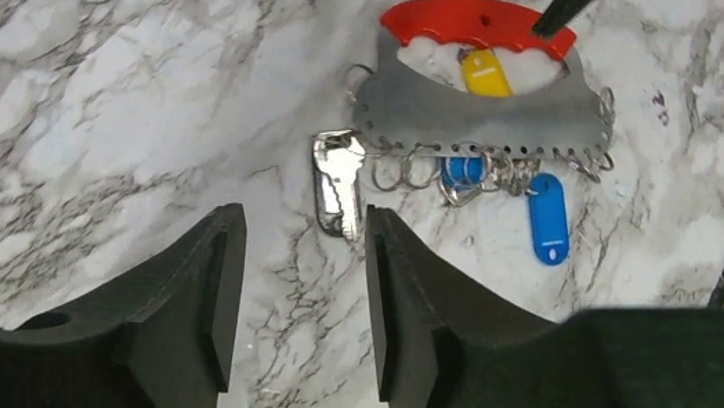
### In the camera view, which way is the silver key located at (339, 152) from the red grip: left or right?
Left.

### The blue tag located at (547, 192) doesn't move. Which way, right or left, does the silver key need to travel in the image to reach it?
Right.

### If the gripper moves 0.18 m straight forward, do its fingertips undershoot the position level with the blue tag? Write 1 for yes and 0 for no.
0

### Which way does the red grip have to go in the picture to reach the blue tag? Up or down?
Down.

